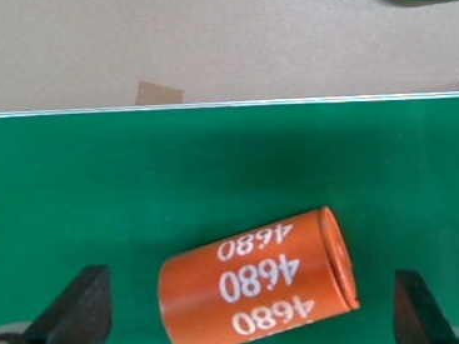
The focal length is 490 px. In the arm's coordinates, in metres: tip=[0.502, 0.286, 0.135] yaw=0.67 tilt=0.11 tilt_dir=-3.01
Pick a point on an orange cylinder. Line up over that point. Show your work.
Orange cylinder: pixel (257, 282)
Going straight down, the gripper lands at: (272, 235)
Offset right in the image: about -0.005 m
Offset up in the image: about -0.016 m
Image right, in the arm's axes = (cos(yaw), sin(yaw)) = (cos(0.67), sin(0.67)) = (0.784, 0.621)
Image up, in the arm's axes = (-sin(yaw), cos(yaw)) = (-0.621, 0.784)
Move = offset right * image right + offset up * image up = -0.005 * (0.784, 0.621) + (-0.016) * (-0.621, 0.784) = (0.006, -0.016) m
Target = tip + move = (0.502, 0.286) + (0.006, -0.016) = (0.508, 0.270) m
Distance to move = sqrt(0.006^2 + (-0.016)^2) = 0.017 m
Lined up already (within 0.02 m)? 0.017 < 0.02, so yes
